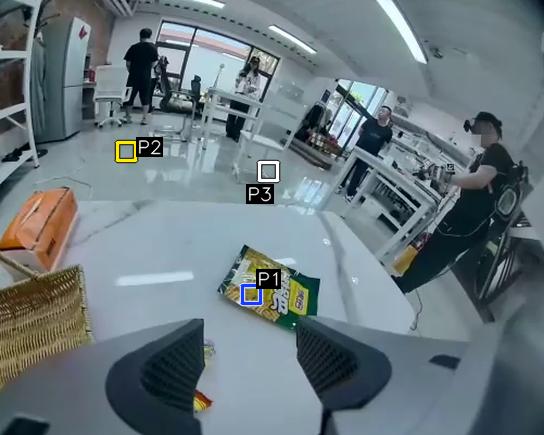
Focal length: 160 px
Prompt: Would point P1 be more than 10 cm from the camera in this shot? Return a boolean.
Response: True

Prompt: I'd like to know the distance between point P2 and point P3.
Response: 171 cm

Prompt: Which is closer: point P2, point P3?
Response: Point P2

